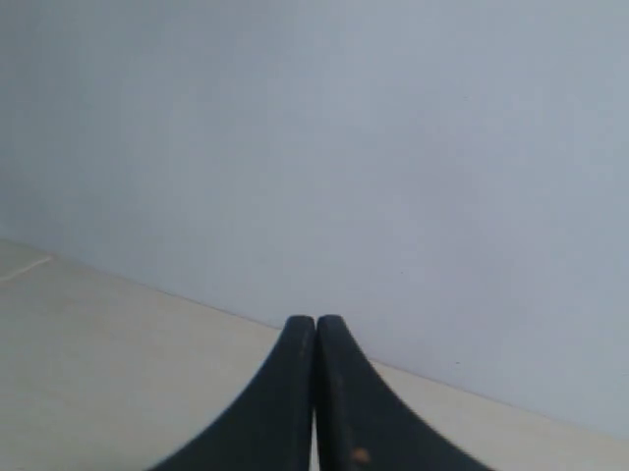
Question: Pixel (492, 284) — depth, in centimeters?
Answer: 62.5 cm from the camera.

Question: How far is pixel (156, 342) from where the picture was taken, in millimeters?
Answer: About 789 mm.

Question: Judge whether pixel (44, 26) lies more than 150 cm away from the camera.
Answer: nope

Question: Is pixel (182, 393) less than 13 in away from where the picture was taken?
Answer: nope

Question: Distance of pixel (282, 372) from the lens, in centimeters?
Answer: Depth: 8.8 cm.

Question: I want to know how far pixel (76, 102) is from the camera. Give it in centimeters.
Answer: It's roughly 81.8 cm from the lens.

